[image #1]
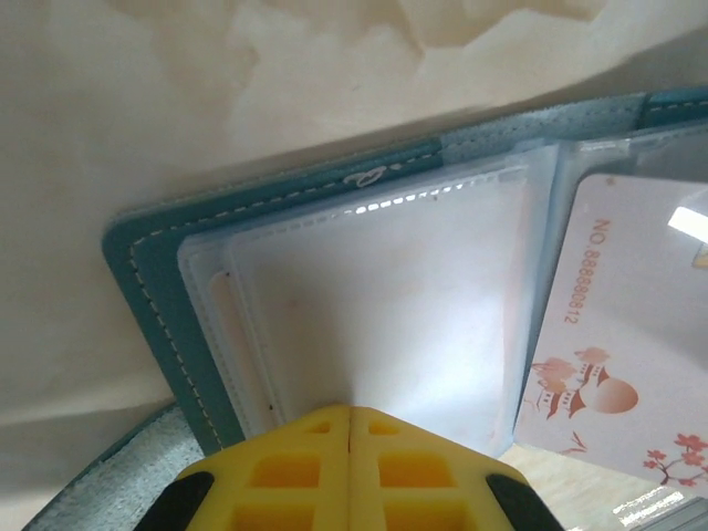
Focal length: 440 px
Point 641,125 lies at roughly 9.0 cm from the camera.
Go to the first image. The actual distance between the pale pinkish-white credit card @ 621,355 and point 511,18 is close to 7.7 cm.
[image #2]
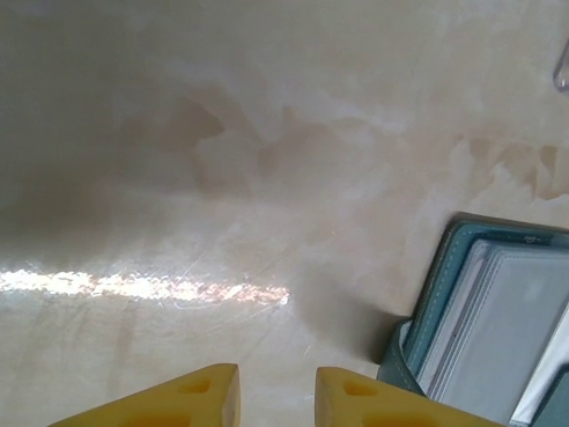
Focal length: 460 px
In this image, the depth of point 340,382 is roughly 8.1 cm.
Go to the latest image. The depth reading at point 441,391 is 17.9 cm.
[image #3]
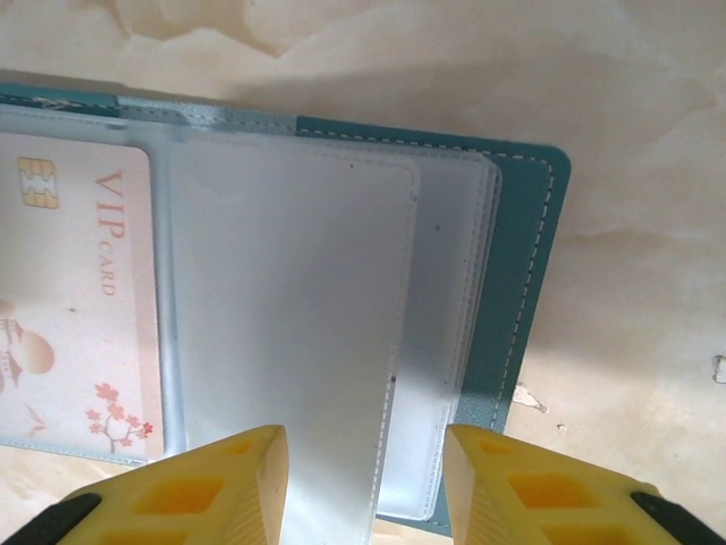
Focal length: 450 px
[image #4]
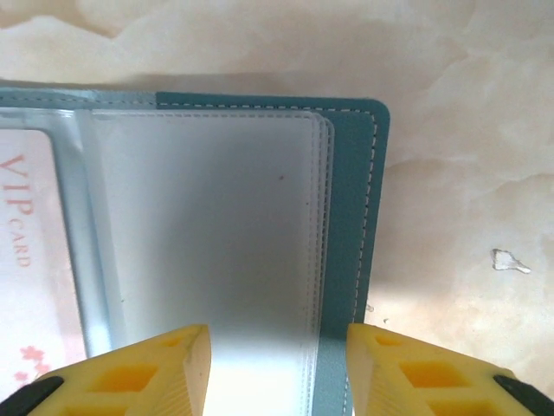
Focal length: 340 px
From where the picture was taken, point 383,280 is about 11.3 cm away.
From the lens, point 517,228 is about 11.0 cm away.
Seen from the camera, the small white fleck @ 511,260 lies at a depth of 11.4 cm.
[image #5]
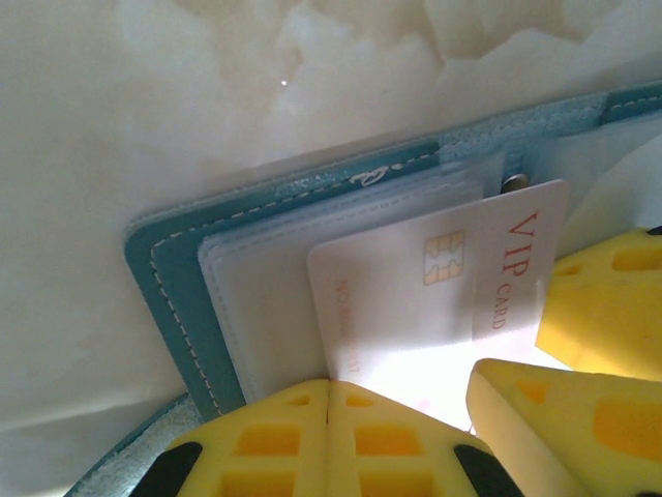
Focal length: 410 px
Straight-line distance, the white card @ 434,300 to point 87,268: 6.8 cm.
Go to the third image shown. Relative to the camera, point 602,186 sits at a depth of 10.2 cm.
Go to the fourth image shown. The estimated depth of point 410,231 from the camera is 10.8 cm.
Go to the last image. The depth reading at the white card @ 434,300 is 9.0 cm.
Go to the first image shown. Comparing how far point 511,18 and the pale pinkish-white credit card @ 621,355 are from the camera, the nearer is point 511,18.
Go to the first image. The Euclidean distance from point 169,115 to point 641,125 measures 9.1 cm.
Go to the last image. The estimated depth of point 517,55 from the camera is 7.8 cm.
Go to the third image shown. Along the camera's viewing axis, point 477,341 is 11.4 cm out.
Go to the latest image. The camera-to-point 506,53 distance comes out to 7.6 cm.
